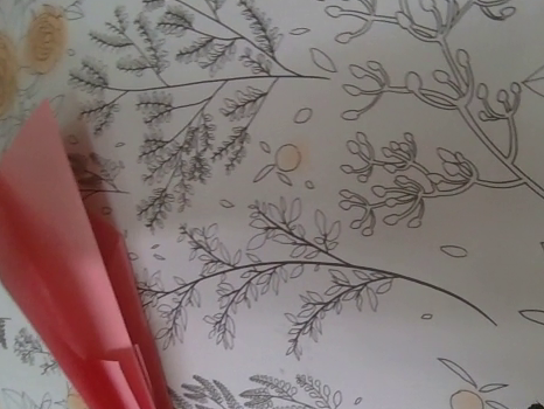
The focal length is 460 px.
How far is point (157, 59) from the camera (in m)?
0.171
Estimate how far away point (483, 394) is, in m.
0.122
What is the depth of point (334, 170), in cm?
13.9
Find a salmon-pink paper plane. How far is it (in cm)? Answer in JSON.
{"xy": [60, 257], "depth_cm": 19.1}
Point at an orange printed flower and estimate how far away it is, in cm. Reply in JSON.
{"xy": [47, 33], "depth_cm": 20.1}
